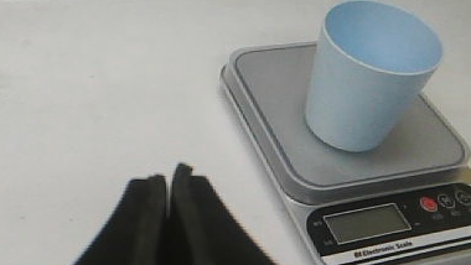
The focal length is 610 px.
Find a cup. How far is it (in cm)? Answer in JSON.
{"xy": [377, 55], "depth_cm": 42.2}
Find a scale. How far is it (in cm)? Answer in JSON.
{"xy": [398, 209], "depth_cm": 40.2}
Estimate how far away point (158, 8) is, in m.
0.588
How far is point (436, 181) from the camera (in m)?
0.423
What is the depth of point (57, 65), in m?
0.510
